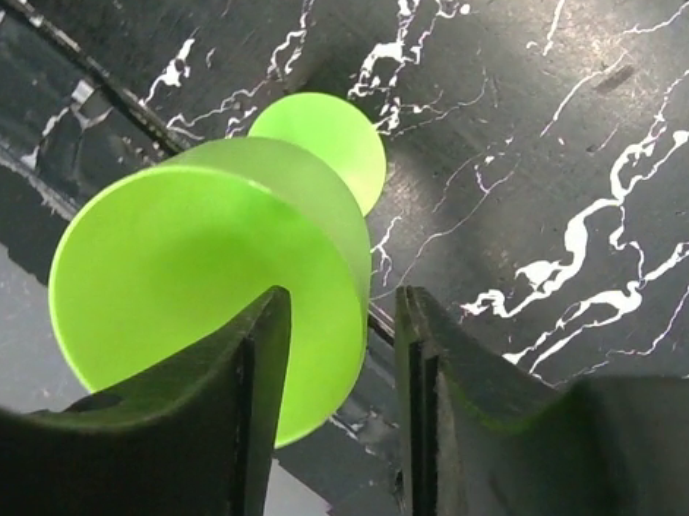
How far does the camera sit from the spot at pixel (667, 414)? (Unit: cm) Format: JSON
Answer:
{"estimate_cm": 3.3}
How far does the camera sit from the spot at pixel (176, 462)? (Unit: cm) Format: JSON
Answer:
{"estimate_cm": 5.4}
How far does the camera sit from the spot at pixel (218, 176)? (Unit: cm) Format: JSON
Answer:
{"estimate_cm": 13.4}
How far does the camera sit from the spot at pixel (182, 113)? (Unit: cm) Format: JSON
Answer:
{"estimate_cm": 29.7}
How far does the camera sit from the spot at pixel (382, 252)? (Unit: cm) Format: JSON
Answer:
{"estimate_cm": 31.4}
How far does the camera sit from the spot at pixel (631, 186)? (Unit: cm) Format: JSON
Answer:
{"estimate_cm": 28.2}
